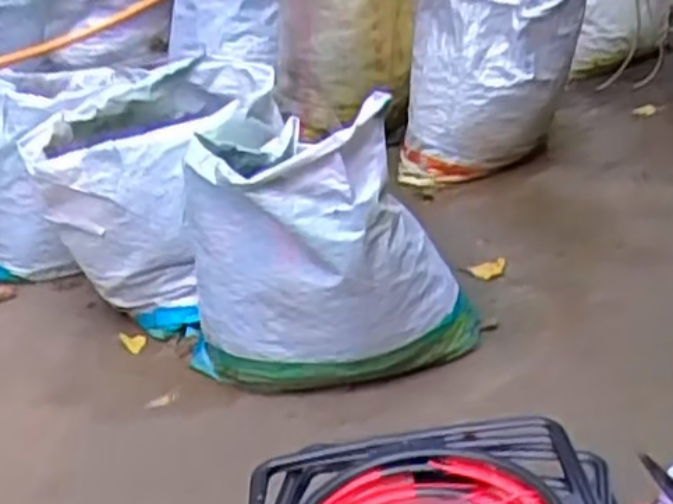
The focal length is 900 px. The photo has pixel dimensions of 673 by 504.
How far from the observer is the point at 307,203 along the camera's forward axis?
1226mm

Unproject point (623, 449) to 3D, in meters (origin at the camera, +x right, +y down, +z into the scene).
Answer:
(0.425, 0.292, 1.329)

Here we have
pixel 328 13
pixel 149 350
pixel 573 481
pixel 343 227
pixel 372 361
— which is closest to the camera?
pixel 573 481

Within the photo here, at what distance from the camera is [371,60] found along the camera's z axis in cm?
232.3

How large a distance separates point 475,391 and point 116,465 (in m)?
0.537

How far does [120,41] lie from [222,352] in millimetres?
1629

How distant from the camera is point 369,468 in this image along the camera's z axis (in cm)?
95.4

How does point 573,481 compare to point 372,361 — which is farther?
point 372,361

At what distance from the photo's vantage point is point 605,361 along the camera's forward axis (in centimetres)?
134.7

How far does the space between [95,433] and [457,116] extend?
1091 millimetres

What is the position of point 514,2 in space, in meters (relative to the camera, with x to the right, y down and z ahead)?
(0.375, -0.526, 1.891)

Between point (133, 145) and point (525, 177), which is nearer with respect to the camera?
point (133, 145)

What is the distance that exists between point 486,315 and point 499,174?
0.638m

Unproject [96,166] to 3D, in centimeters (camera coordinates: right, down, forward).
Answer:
(-40.3, -14.4, 152.7)

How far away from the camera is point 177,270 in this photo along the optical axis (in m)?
1.608

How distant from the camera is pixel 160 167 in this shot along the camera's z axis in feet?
4.976

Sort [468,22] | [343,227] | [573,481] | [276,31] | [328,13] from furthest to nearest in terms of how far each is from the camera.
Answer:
[276,31], [328,13], [468,22], [343,227], [573,481]

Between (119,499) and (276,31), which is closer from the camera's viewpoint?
(119,499)

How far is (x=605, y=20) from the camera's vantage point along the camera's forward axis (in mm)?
2437

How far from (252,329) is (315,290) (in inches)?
5.66

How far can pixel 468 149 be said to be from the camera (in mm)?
2032

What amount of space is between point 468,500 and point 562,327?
0.572 metres

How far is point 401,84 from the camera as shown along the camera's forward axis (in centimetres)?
234.8
